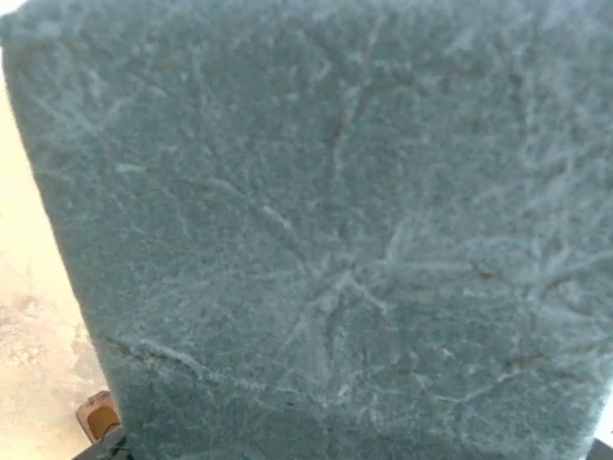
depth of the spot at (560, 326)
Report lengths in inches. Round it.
I'd say 2 inches.
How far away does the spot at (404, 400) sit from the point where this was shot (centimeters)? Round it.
6 centimeters from the camera.
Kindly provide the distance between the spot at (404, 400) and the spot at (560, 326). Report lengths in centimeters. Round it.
Close to 2 centimeters.
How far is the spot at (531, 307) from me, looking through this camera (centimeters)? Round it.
Close to 5 centimeters.
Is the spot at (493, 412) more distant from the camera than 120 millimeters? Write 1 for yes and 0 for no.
0
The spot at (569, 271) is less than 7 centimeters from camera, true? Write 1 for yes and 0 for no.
1
